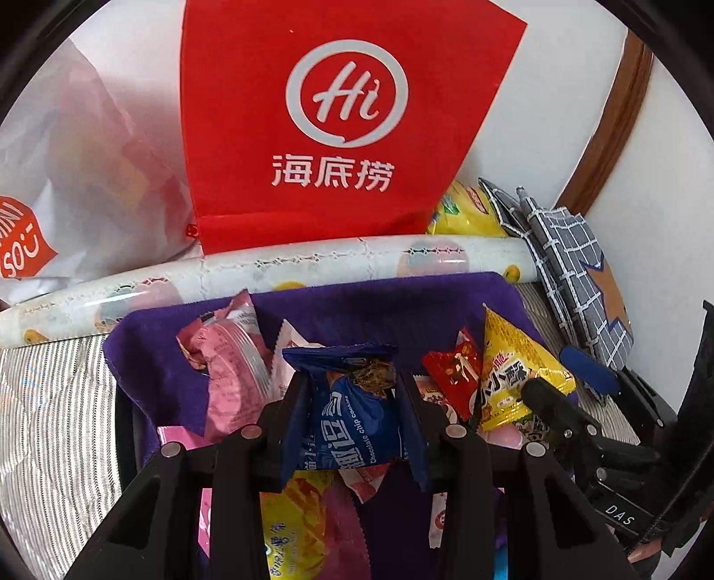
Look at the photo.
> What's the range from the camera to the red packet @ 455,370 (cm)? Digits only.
18.3
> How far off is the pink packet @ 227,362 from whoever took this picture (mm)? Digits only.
122
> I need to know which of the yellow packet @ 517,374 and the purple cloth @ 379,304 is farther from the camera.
purple cloth
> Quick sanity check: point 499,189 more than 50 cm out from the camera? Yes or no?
no
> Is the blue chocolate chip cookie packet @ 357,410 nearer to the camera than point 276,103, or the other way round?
blue chocolate chip cookie packet @ 357,410
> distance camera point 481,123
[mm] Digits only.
168
